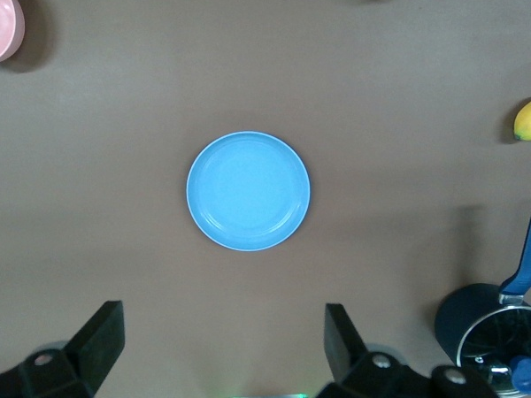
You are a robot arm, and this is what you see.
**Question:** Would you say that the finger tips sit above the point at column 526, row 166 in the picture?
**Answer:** Nope

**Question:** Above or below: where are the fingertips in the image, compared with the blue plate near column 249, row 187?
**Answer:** Below

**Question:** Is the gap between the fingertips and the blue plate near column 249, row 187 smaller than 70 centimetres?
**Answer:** Yep

